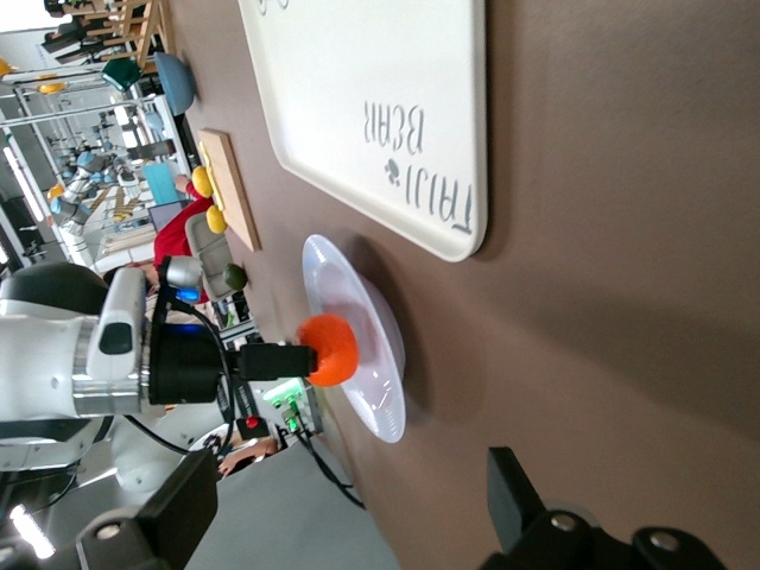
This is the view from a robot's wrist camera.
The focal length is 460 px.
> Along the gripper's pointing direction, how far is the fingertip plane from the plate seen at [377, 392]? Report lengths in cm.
31.3 cm
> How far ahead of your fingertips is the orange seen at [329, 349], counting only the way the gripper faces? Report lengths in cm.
29.3 cm
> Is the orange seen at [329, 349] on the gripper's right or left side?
Left
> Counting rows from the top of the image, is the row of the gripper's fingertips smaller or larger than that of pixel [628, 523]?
Smaller
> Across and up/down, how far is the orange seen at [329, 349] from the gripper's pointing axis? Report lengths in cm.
Left by 4.0 cm; down by 3.7 cm
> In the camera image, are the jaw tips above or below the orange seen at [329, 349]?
Below
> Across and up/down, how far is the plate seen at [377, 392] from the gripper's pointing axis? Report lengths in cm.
Right by 0.8 cm; down by 8.8 cm
